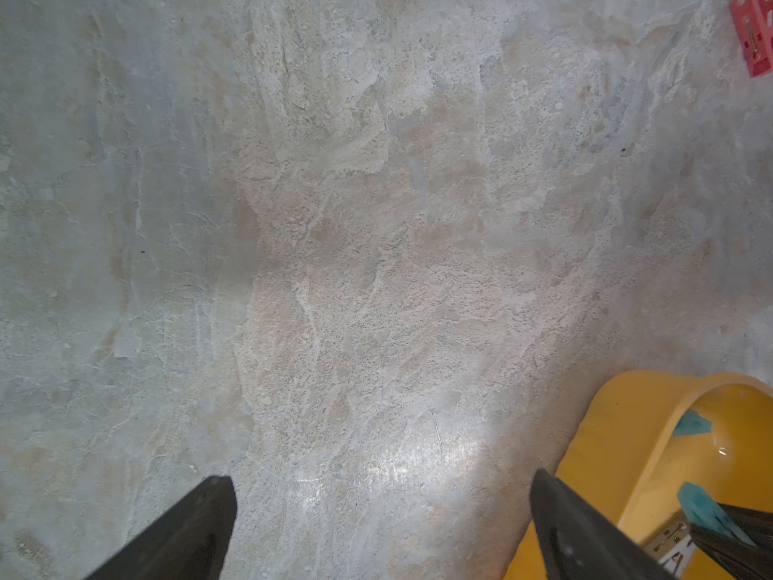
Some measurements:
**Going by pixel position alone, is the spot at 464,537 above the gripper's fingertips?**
No.

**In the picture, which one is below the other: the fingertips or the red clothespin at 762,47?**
The fingertips.

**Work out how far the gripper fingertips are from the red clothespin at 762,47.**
389 mm.

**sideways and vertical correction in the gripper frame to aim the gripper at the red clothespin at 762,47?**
280 mm to the right, 135 mm up.

